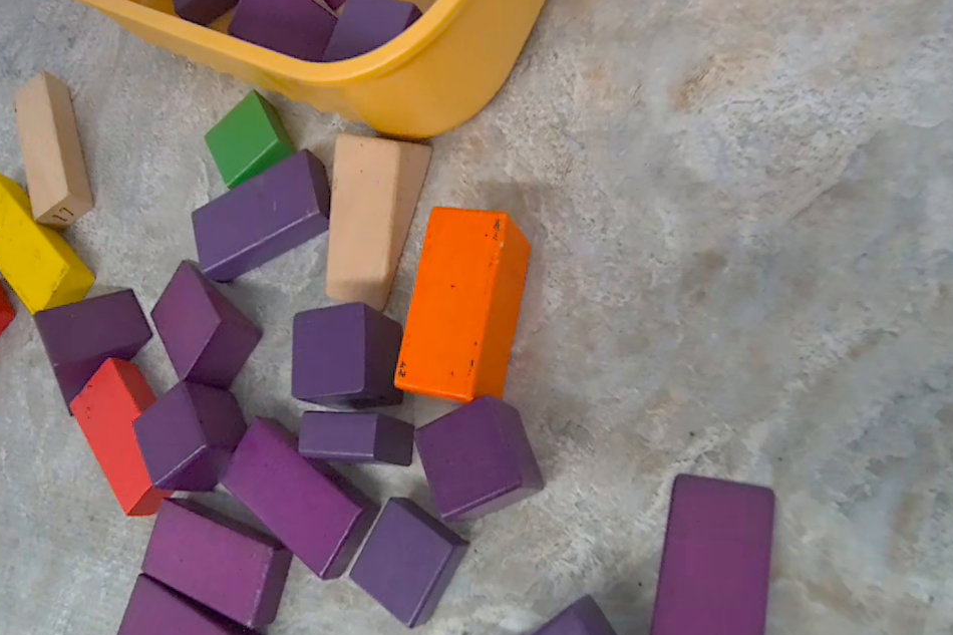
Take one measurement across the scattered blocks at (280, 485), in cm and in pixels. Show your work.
Physical size ≈ 6.5 cm
Edge pixels: (236, 448), (357, 548)
Size in the image = √((357 - 236)² + (548 - 448)²) = 157 px
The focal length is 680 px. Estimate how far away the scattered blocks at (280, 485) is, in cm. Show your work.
Distance from the camera = focal length · physical size / size in the image = 680 · 6.5 / 157 = 28.2 cm
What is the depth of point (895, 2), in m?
0.228
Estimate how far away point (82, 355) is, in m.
0.315
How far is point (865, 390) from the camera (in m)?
0.214
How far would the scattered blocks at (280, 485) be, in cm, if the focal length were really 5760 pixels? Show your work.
Distance from the camera = focal length · physical size / size in the image = 5760 · 6.5 / 157 = 238.5 cm
